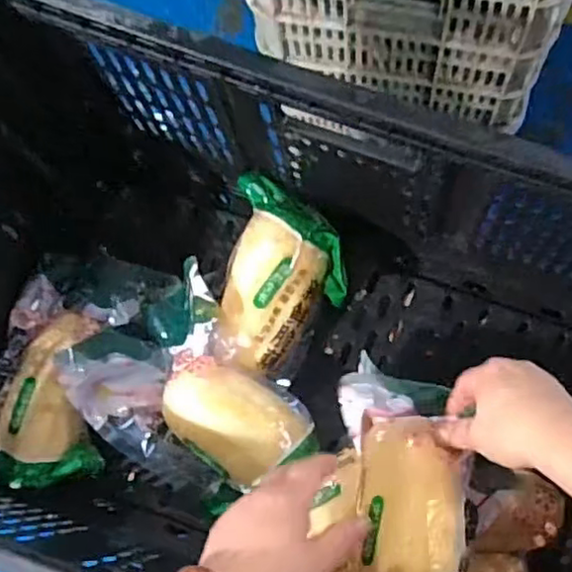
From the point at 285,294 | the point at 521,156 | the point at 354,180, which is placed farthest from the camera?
the point at 354,180

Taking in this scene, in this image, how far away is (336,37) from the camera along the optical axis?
97.7 centimetres

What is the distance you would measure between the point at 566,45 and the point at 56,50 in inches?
44.91

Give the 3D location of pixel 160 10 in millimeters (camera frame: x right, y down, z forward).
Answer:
(-242, -520, 1483)

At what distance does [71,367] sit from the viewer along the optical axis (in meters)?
0.607

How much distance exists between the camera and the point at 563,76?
1.469m

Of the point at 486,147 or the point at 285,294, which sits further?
the point at 285,294

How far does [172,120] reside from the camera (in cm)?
63.5

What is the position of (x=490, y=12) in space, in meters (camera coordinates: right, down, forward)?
(0.246, -0.313, 0.866)

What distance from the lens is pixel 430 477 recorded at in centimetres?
48.3

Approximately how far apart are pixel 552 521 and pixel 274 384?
0.916ft

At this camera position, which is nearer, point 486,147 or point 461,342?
point 486,147

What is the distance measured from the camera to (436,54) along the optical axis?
3.175 ft

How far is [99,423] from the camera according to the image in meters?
0.599

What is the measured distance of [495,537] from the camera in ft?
1.724

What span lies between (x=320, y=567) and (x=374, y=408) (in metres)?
0.190

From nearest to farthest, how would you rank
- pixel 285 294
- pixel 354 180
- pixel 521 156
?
pixel 521 156
pixel 285 294
pixel 354 180

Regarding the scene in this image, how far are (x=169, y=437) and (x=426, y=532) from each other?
10.20 inches

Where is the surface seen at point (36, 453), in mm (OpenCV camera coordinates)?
(-225, 154, 594)

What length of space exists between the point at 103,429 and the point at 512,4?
66.9 centimetres

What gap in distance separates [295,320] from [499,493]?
24.2cm

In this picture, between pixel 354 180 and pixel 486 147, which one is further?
pixel 354 180

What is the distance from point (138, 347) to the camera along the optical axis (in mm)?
650
